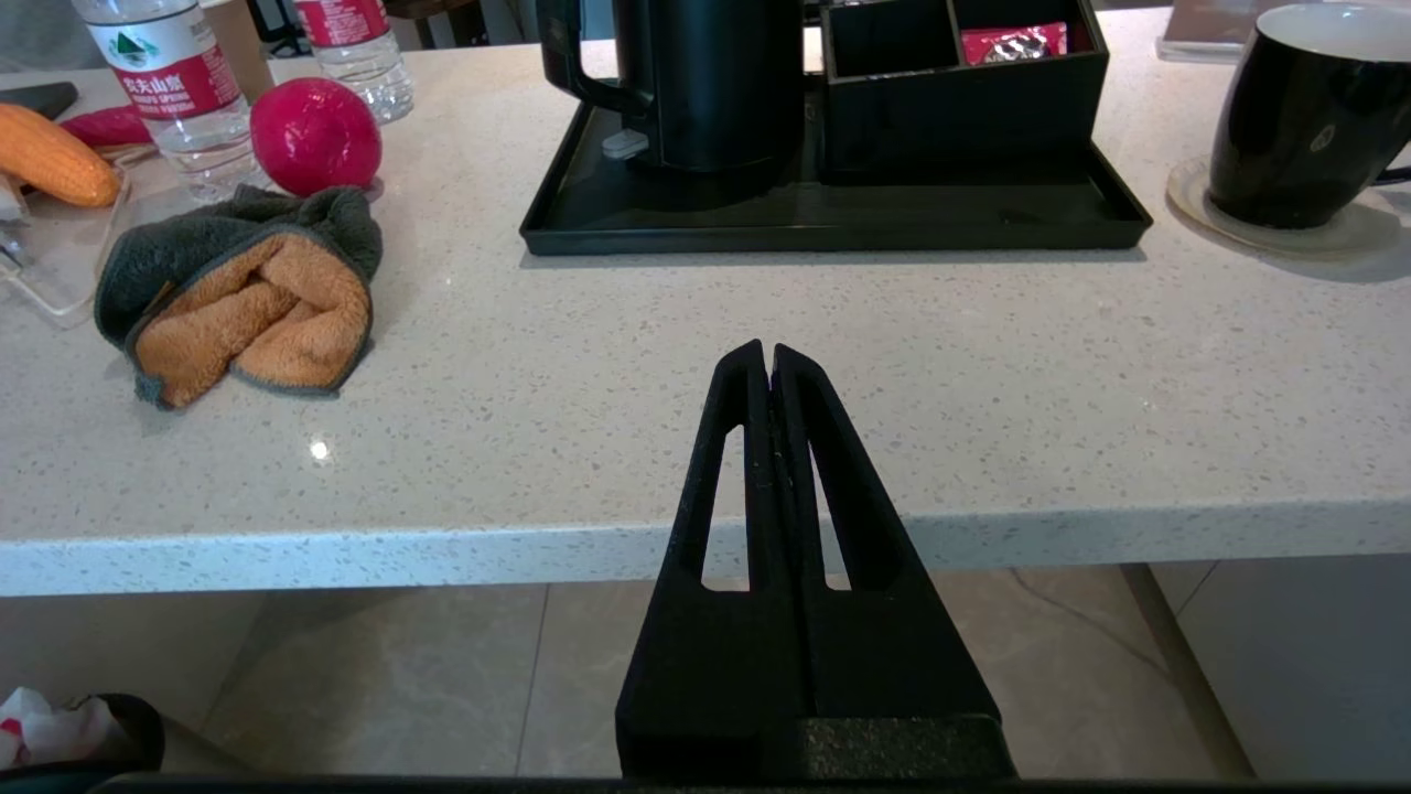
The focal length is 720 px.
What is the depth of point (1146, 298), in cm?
38.3
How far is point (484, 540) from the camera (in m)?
0.29
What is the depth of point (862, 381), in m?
0.34
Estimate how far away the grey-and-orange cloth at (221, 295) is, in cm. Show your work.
Physical size ≈ 14.7 cm
Opposite edges: (95, 306), (368, 284)
Apparent size = √((368 - 95)² + (306 - 284)²) = 274 px
Depth = focal length · physical size / apparent size = 720 · 14.7 / 274 = 38.6 cm
